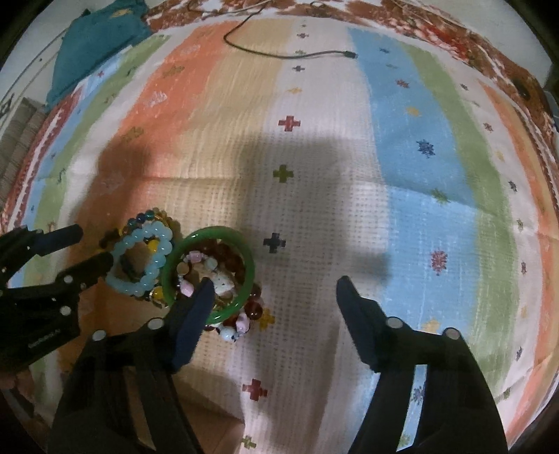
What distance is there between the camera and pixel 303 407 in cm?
11.5

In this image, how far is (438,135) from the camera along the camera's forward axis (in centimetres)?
17.8

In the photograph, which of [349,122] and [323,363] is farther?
[349,122]

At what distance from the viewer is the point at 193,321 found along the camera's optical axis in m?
0.081

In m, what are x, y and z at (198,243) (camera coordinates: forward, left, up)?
(0.155, 0.061, -0.012)

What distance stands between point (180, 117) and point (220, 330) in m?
0.219

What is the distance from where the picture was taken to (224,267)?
15.4cm

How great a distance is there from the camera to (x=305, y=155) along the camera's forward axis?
173 millimetres

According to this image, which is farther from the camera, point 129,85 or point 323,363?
point 129,85

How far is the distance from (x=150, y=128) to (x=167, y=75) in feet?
0.397

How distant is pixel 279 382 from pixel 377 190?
6.43 inches

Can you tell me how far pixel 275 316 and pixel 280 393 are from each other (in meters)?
0.061

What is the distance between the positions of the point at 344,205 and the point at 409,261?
2.69 inches

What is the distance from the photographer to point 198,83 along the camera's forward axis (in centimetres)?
21.7

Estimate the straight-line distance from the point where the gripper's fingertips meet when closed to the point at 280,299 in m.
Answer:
0.020

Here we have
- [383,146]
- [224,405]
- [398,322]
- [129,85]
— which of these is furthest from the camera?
[129,85]

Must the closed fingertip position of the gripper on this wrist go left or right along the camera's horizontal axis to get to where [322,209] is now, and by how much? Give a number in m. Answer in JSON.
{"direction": "right", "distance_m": 0.032}

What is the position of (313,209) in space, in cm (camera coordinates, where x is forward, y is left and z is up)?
(16.0, -2.6, 1.5)

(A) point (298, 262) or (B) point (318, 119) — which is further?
(B) point (318, 119)

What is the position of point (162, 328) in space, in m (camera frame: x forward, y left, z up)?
(0.068, 0.045, -0.039)

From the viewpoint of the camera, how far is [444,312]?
13.1cm

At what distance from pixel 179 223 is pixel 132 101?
0.235 m

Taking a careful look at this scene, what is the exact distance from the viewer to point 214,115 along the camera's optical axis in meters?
0.196

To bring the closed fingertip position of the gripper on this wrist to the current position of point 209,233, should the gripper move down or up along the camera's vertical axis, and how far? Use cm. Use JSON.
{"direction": "up", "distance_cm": 3.3}

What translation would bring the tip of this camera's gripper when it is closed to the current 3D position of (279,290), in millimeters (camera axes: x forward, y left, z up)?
(17, 1, -7)

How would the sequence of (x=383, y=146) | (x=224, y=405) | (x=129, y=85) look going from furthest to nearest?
(x=129, y=85), (x=383, y=146), (x=224, y=405)

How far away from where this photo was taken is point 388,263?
14.4 cm
